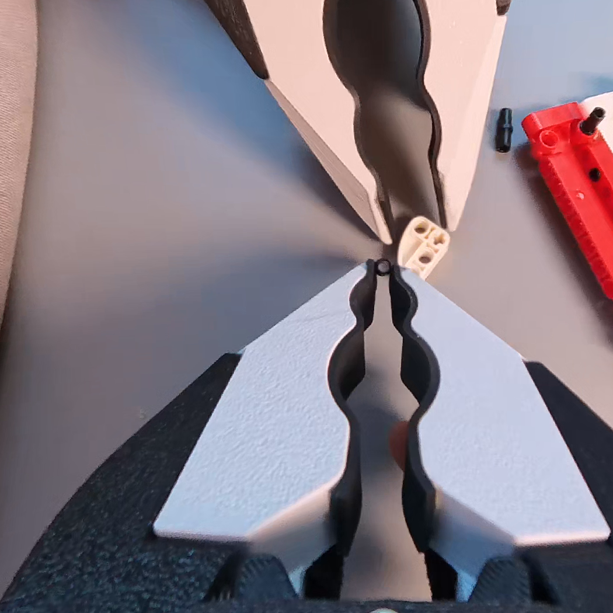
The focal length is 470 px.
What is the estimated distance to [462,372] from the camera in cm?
8.8

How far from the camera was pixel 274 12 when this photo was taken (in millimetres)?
130

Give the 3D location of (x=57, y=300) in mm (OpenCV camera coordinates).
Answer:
(-90, -2, 196)

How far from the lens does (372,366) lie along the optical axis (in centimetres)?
16.2

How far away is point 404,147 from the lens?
0.585ft

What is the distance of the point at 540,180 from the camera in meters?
0.163

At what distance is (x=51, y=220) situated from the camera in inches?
8.10

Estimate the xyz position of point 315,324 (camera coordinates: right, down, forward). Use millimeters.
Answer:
(3, 4, 107)

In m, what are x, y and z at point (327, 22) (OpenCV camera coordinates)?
(0.008, -0.080, 0.134)

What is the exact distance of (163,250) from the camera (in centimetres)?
19.2

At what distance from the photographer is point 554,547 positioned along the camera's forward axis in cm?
5.7

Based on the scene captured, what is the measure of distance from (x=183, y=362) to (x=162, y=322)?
1.8 cm

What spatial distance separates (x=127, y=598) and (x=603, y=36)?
22.7 centimetres

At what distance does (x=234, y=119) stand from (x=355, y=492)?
166 mm

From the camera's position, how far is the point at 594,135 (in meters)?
0.152
